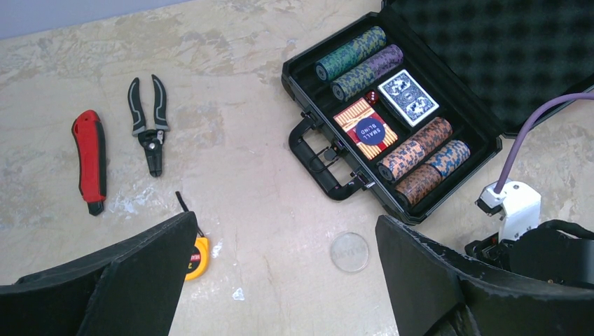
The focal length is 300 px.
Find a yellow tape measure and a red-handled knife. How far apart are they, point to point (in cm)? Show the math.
Yellow tape measure: pixel (201, 264), depth ~ 41.4 cm
Red-handled knife: pixel (87, 127), depth ~ 45.2 cm
Offset in the image plane ~ 26.7 cm
Depth offset = 45.2 - 41.4 = 3.8 cm
Straight-line distance = sqrt(offset in the image plane**2 + depth offset**2) = sqrt(26.7**2 + 3.8**2) = 27.0 cm
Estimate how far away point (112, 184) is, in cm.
45.3
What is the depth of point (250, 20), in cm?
56.3
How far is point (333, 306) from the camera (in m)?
0.433
